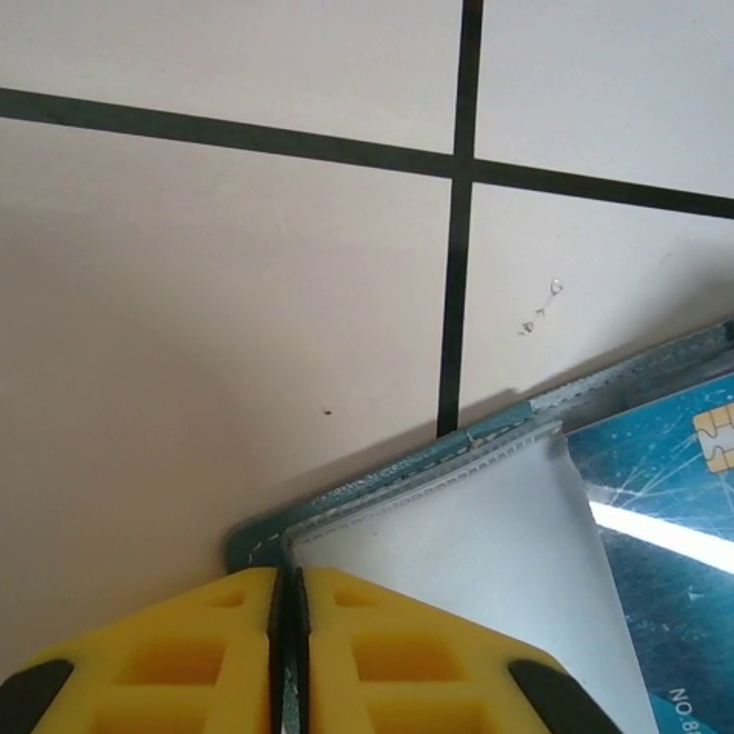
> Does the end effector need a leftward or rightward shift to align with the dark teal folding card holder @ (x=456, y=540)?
right
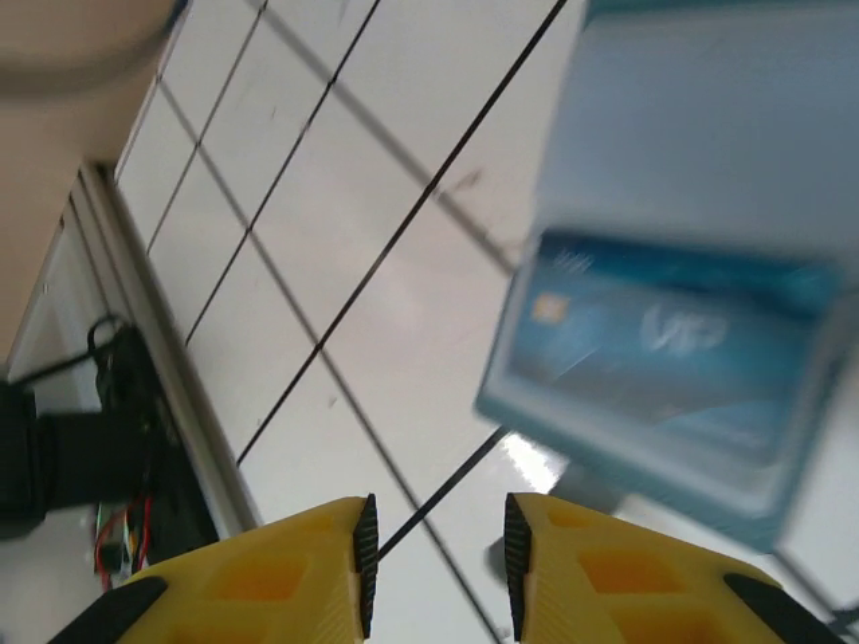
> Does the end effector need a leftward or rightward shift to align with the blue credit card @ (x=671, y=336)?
right
